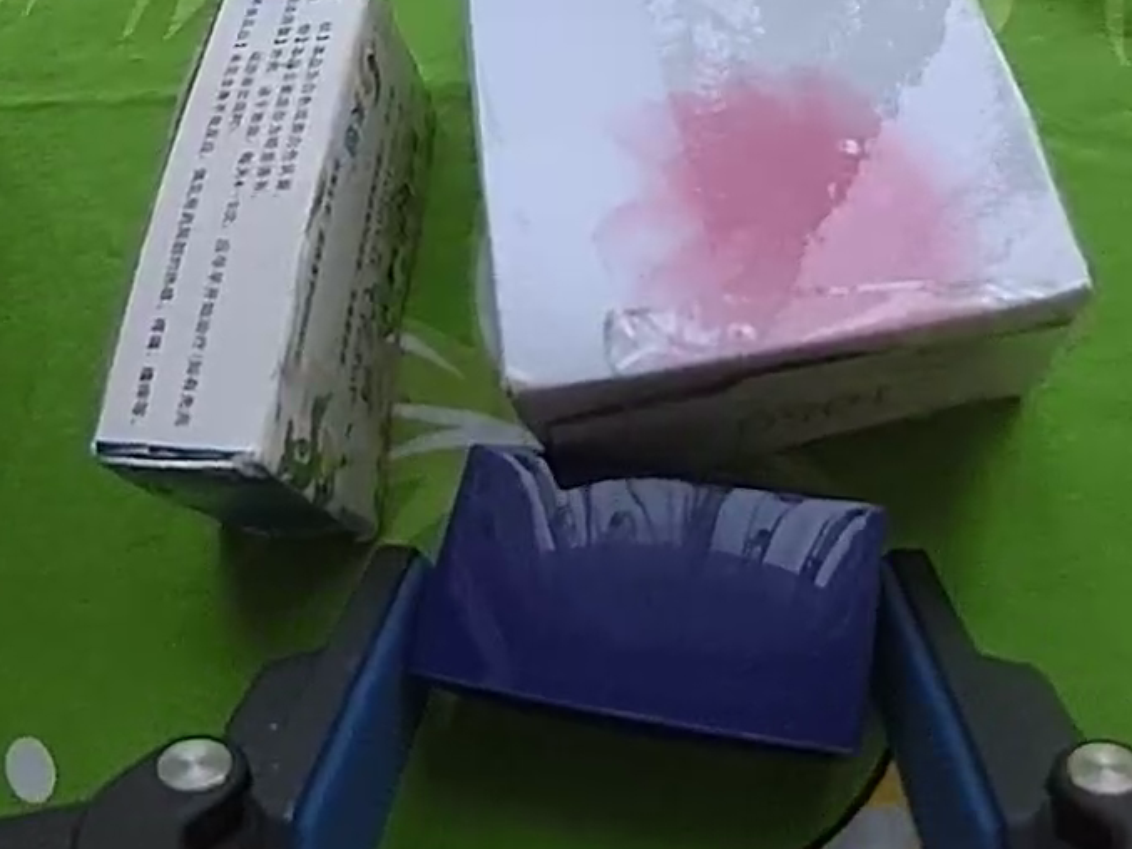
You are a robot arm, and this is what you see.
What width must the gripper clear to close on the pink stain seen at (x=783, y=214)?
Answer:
3.8 centimetres
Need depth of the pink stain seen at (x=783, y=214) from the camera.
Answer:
11.2 centimetres
